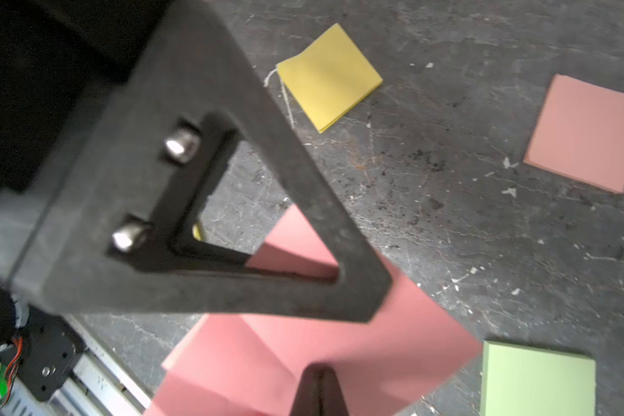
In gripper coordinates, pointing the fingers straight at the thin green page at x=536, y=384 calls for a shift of 17 cm to the right and 13 cm down.
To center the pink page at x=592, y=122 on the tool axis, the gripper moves 23 cm to the right and 5 cm up.
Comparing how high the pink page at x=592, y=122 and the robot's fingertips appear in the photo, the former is higher.
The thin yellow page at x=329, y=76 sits 27 cm from the gripper's fingertips.
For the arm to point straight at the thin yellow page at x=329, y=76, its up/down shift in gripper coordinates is 8 cm up.
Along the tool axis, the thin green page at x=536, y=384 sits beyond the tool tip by 9 cm.
